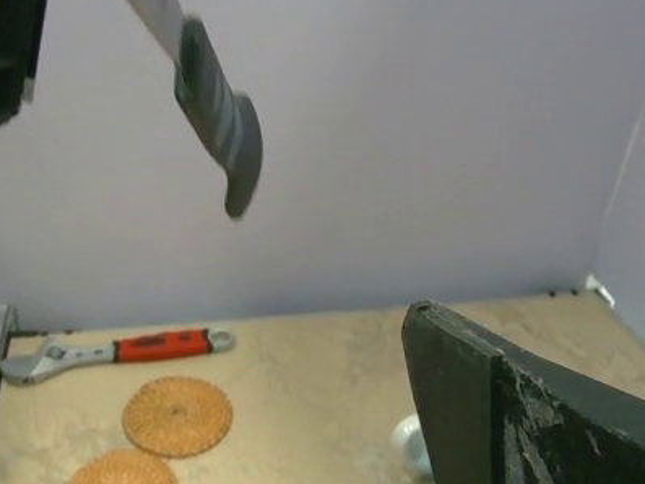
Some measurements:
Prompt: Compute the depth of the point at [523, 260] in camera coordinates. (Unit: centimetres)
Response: Approximately 94.7 cm

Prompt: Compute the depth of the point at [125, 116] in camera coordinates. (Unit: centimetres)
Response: Approximately 72.1 cm

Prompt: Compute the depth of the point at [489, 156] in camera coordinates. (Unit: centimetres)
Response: Approximately 85.6 cm

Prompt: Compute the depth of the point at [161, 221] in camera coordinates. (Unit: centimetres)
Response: Approximately 79.4 cm

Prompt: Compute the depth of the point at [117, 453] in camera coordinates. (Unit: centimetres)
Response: Approximately 63.7 cm

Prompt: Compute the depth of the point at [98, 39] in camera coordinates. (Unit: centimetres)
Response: Approximately 67.5 cm

